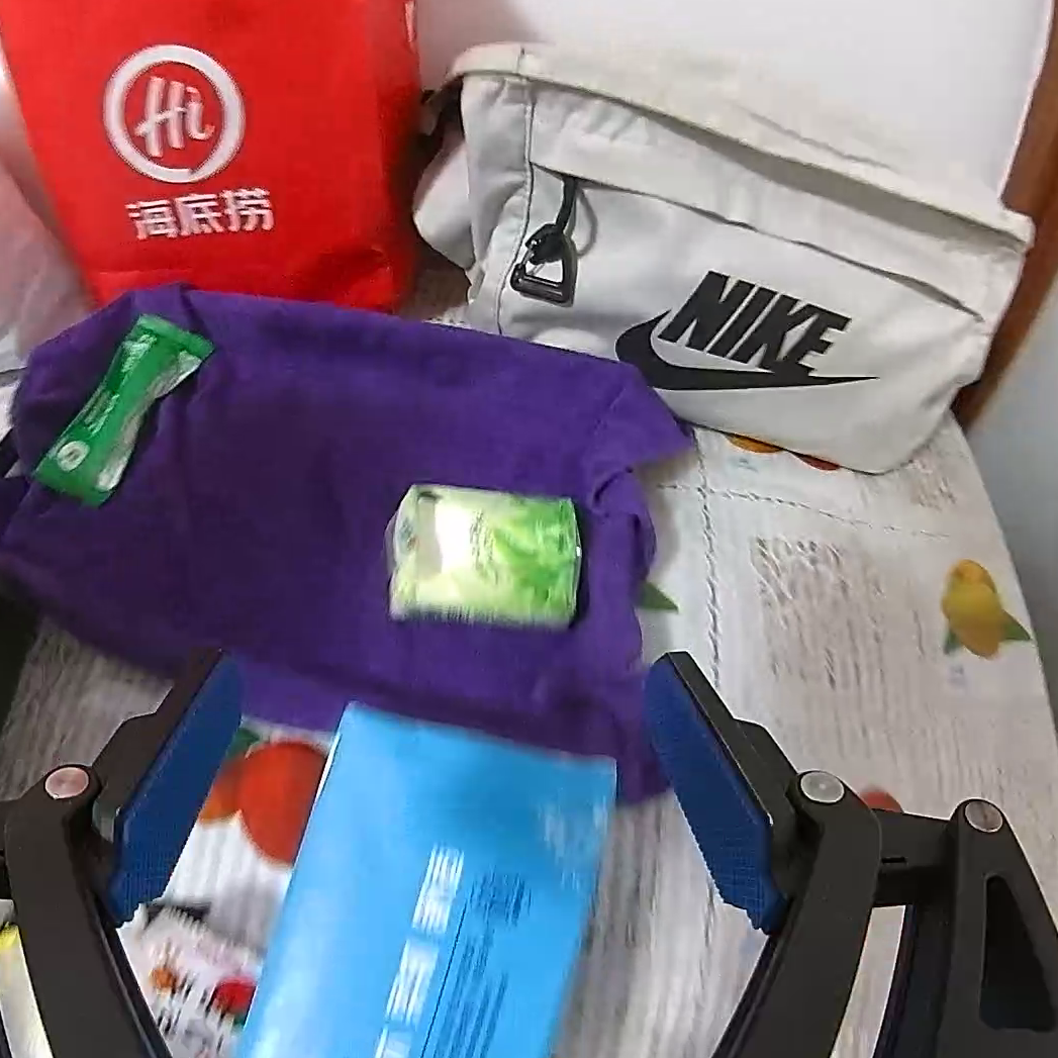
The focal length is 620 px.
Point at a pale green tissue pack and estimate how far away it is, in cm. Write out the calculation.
Pixel: (482, 554)
Edge pixels: (389, 550), (582, 563)
Apparent size = √((582 - 389)² + (563 - 550)²) = 193 px
Physical size ≈ 8.0 cm
Distance from the camera = focal length × physical size / apparent size = 620 × 8.0 / 193 = 25.7 cm
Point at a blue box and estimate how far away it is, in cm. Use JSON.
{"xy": [431, 918], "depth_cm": 14.0}
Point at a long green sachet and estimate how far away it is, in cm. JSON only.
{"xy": [123, 412], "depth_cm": 31.7}
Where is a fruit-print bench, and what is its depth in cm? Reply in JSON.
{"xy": [836, 614], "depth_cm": 25.6}
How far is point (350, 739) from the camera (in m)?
0.176
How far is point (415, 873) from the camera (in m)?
0.148
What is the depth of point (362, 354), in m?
0.342
